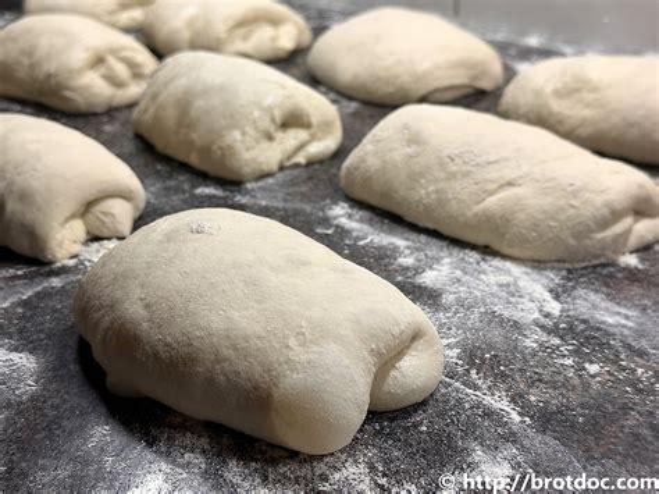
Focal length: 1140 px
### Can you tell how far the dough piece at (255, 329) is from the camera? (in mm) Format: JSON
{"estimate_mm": 346}

